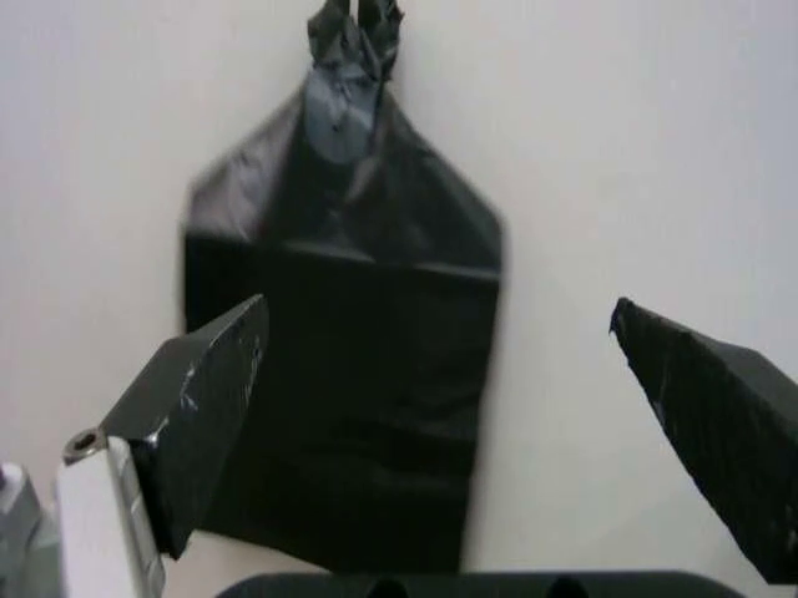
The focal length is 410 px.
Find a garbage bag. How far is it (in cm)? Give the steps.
Pixel: (337, 217)
Edge pixels: (185, 286), (500, 286)
Size in pixels = 500 - 185 = 315 px
True size: about 28.9 cm
Distance from the camera = focal length * true size / size in pixels = 410 * 28.9 / 315 = 37.6 cm
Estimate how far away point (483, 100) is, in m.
0.377
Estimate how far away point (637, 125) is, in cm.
36.4
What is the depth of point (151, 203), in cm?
43.3
